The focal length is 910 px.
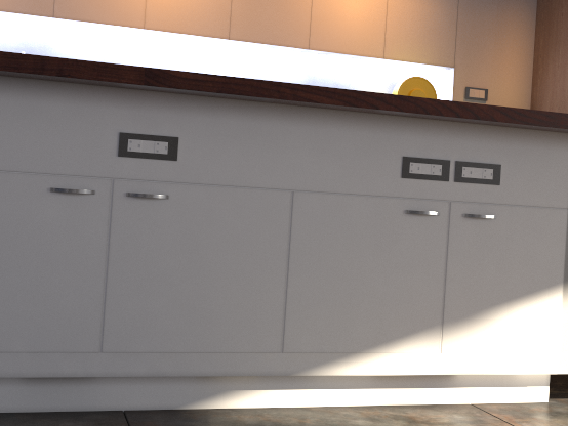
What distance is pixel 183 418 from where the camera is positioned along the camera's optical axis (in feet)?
8.51

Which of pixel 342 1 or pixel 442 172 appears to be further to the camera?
pixel 342 1

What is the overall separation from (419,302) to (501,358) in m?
0.35

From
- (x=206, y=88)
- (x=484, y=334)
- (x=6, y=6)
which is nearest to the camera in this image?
(x=206, y=88)

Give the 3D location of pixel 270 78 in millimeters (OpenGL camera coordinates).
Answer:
(-84, 837, -5649)

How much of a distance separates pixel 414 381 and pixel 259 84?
3.54 ft

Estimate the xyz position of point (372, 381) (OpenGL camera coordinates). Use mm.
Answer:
(280, -530, -2852)

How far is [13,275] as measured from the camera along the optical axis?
98.9 inches

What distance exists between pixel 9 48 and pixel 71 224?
9.95ft

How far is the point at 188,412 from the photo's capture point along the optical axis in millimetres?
2669

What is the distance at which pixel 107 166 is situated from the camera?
256 centimetres

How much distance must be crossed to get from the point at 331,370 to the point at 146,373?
1.80 feet

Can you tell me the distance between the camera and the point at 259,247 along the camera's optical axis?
269 centimetres

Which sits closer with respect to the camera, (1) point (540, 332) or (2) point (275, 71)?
(1) point (540, 332)

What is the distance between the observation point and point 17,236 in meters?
2.51

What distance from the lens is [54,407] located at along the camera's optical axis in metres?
2.61

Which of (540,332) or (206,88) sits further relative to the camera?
(540,332)

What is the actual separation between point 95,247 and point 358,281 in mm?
778

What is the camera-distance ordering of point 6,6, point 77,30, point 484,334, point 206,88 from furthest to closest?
point 77,30, point 6,6, point 484,334, point 206,88

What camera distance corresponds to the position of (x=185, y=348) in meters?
2.64

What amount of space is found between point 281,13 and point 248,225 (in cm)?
300

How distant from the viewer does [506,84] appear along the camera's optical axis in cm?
582

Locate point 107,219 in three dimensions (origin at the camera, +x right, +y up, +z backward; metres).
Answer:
(-0.49, -0.02, -2.57)
